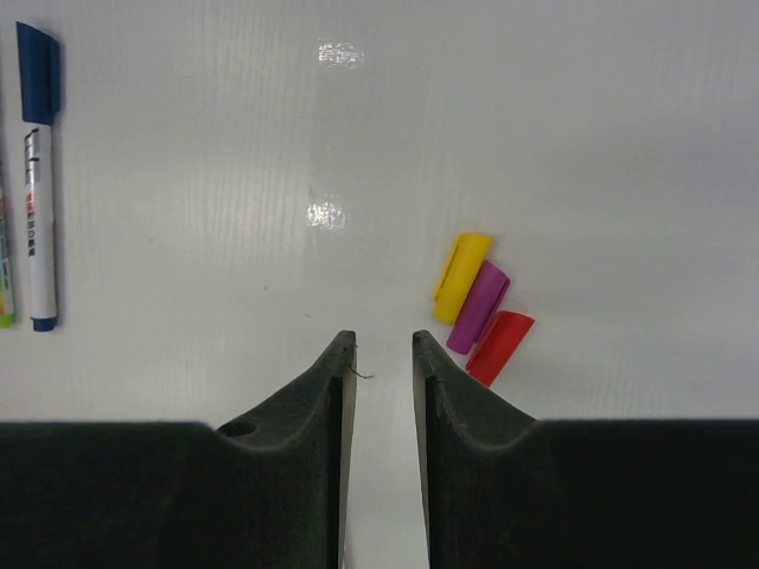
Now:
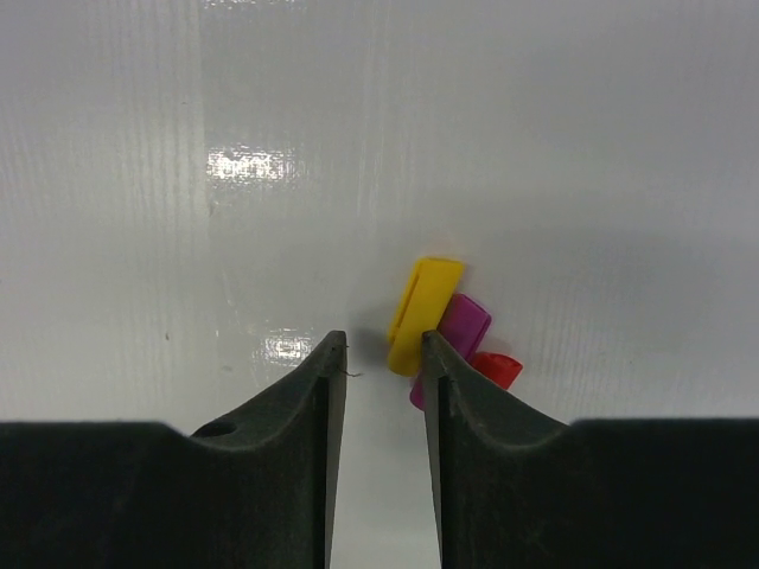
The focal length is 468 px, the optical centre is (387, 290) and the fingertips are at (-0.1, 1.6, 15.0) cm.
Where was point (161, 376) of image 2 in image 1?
[257, 318]
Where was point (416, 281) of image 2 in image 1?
[456, 251]
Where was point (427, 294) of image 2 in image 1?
[464, 262]
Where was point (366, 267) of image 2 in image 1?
[419, 239]
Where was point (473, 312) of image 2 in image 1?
[497, 276]
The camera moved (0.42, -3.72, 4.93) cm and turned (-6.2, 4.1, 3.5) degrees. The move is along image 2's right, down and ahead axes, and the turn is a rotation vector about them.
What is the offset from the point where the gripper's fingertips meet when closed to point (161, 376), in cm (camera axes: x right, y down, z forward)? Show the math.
Same point in image 1: (257, 318)
Lens distortion: small
With the camera's turn undone = (257, 318) rotated by (6.2, -4.1, -3.5) degrees = (221, 276)
Shift in y = 276 - 376 = -100 px
Pixels from centre = 276 - 290 = -14 px
Depth = (focal length · move down - pixels from centre · move ahead) / shift = (468 · (-3.72) - (-14) · 4.93) / (-100) = (-1740.96 - (-69.02)) / (-100) = -1671.94 / (-100) = 16.7 cm
Right of the camera = (x - centre x) · depth / focal length = (161 - 387) · 16.7 / 468 = -8.1 cm
Down from the camera = (y - centre y) · depth / focal length = (376 - 290) · 16.7 / 468 = 3.1 cm
Offset = (right, down, depth) - fingertips = (-8.1, 3.1, 16.7) - (-0.1, 1.6, 15.0) = (-8.0, 1.5, 1.7) cm
Between the fingers? no
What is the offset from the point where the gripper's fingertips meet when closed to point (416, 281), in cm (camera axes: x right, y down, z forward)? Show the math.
Same point in image 1: (456, 251)
Lens distortion: small
With the camera's turn undone = (456, 251) rotated by (6.2, -4.1, -3.5) degrees = (419, 197)
Shift in y = 197 - 281 = -84 px
Pixels from centre = 197 - 290 = -93 px
Depth = (focal length · move down - pixels from centre · move ahead) / shift = (468 · (-3.72) - (-93) · 4.93) / (-84) = (-1740.96 - (-458.49)) / (-84) = -1282.47 / (-84) = 15.3 cm
Right of the camera = (x - centre x) · depth / focal length = (416 - 387) · 15.3 / 468 = 0.9 cm
Down from the camera = (y - centre y) · depth / focal length = (281 - 290) · 15.3 / 468 = -0.3 cm
Offset = (right, down, depth) - fingertips = (0.9, -0.3, 15.3) - (-0.1, 1.6, 15.0) = (1.0, -1.9, 0.3) cm
Between the fingers? no
